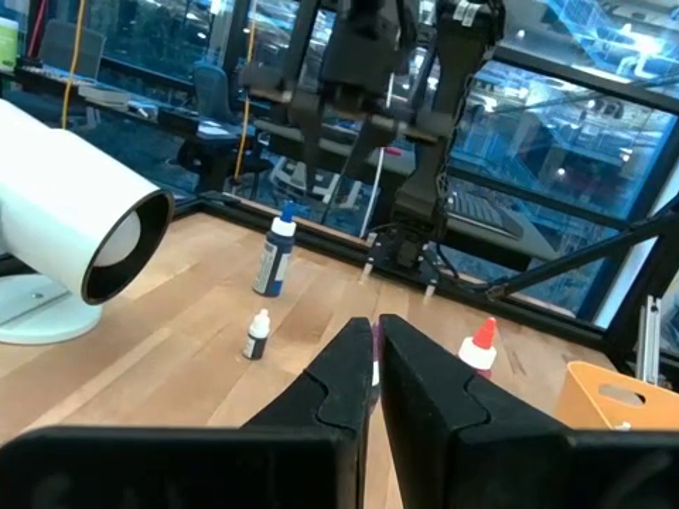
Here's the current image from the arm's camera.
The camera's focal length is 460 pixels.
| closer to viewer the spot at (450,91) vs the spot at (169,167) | spot at (450,91) |
